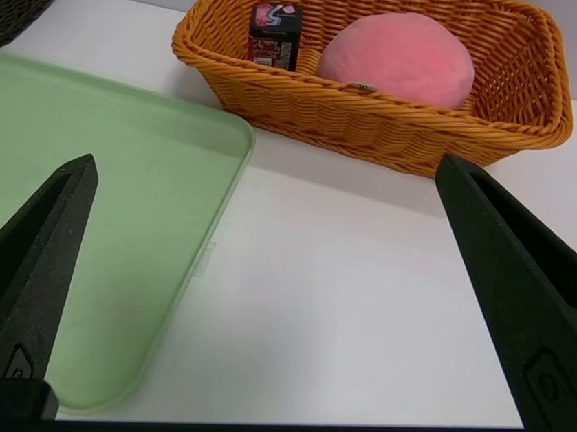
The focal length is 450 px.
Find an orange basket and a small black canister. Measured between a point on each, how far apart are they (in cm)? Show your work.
Orange basket: at (532, 40), depth ≈ 37.9 cm
Small black canister: at (274, 33), depth ≈ 34.6 cm
Difference across the image ≈ 22.4 cm
Depth difference = 37.9 - 34.6 = 3.3 cm
Straight-line distance = √(difference across the image² + depth difference²) = √(22.4² + 3.3²) = 22.6 cm
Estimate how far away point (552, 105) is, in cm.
30.8
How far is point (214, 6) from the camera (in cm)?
39.7
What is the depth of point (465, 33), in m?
0.418
